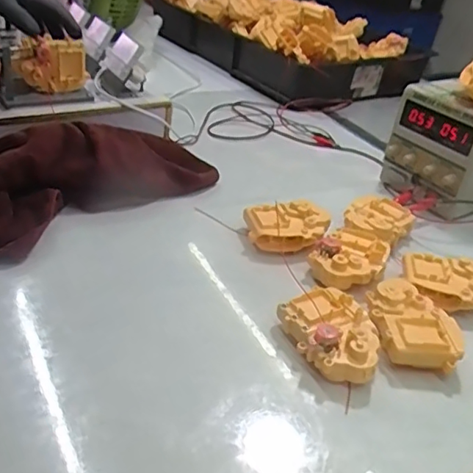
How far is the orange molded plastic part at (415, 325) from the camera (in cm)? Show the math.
Endpoints: (367, 293), (455, 366)
Physical size ≈ 10.9 cm
Apparent size = √((455 - 367)² + (366 - 293)²) = 114 px
Focal length ≈ 550 px
Distance = focal length × physical size / apparent size = 550 × 10.9 / 114 = 52.6 cm
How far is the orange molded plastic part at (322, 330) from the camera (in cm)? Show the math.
Endpoints: (304, 293), (365, 383)
Physical size ≈ 9.9 cm
Apparent size = √((365 - 304)² + (383 - 293)²) = 109 px
Distance = focal length × physical size / apparent size = 550 × 9.9 / 109 = 50.0 cm
